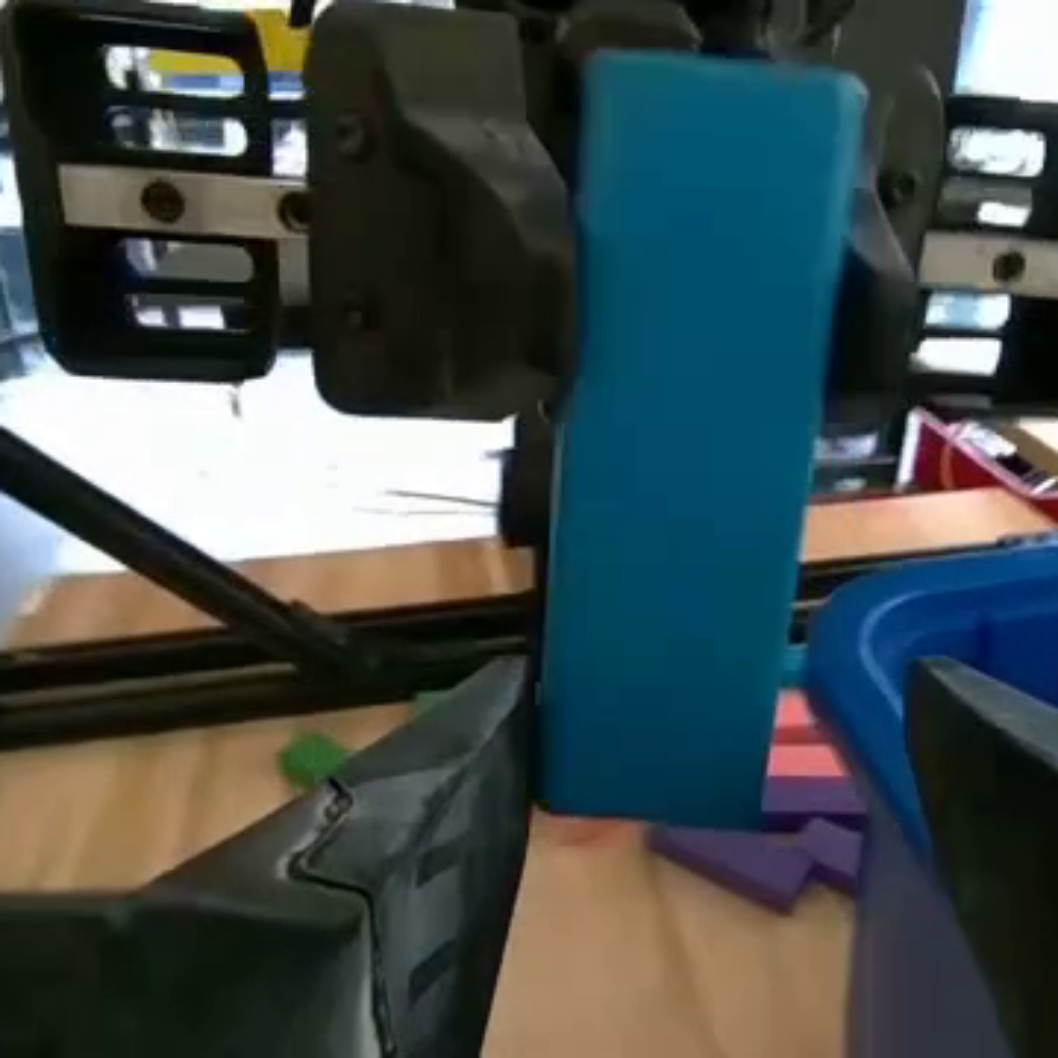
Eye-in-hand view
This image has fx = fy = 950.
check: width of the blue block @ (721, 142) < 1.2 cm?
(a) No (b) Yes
(a) No
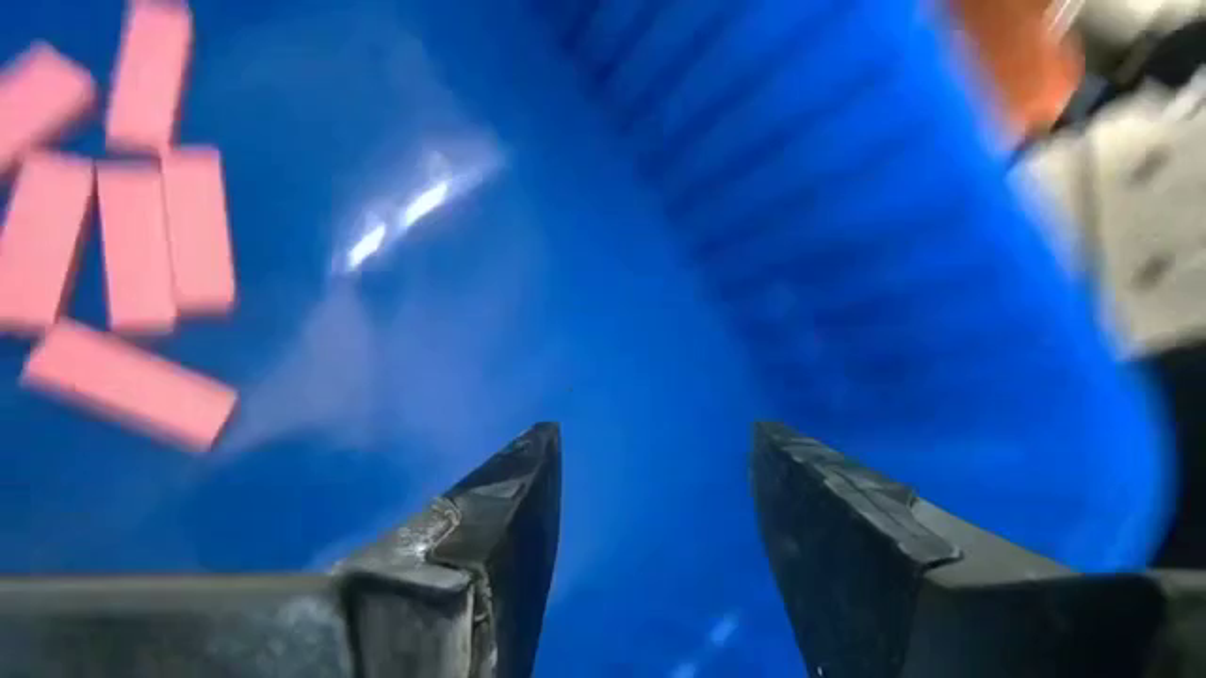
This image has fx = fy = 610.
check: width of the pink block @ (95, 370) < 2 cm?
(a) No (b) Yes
(a) No
